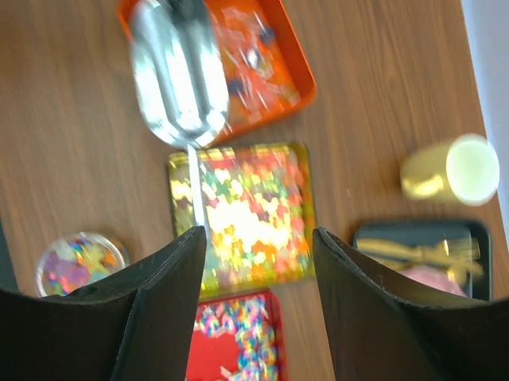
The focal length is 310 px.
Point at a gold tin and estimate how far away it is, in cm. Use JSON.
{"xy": [246, 214], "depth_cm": 41.0}
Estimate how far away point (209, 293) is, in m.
0.389
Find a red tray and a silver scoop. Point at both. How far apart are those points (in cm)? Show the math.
Red tray: at (238, 342), depth ≈ 40.8 cm
Silver scoop: at (176, 75), depth ≈ 22.1 cm
Difference in the image plane ≈ 28.0 cm
Depth difference = 40.8 - 22.1 = 18.7 cm
Total distance = √(difference in the image plane² + depth difference²) = √(28.0² + 18.7²) = 33.7 cm
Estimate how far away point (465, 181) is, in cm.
37.6
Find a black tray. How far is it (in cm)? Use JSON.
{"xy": [421, 238], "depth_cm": 47.6}
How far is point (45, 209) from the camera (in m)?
0.365
